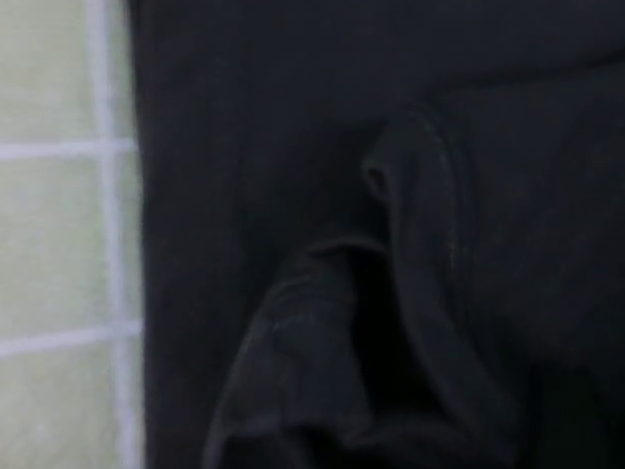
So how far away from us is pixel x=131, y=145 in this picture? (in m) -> 0.200 metres
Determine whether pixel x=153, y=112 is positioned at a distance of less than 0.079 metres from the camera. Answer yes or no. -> No
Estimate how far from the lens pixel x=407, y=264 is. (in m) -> 0.197 metres
